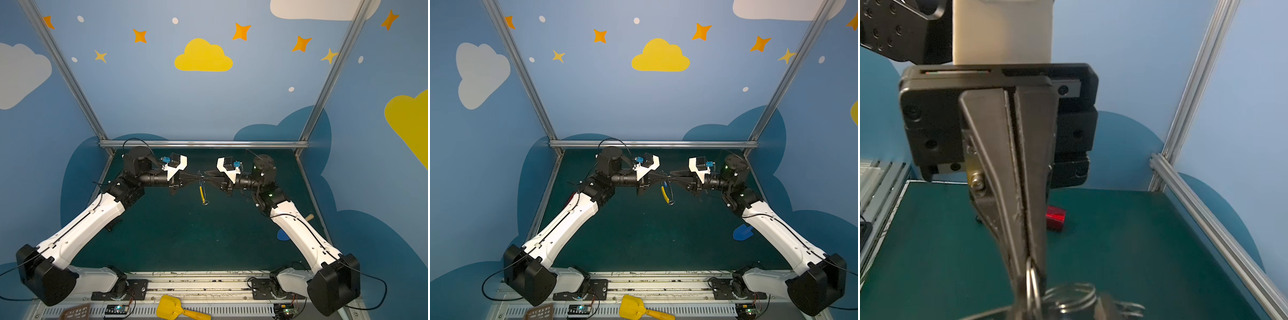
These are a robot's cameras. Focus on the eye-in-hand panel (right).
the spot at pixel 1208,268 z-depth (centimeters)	68.0
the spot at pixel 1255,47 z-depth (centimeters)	64.0
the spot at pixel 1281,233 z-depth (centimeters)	57.7
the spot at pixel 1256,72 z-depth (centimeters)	63.6
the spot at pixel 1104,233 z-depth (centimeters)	69.7
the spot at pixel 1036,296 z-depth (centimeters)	9.7
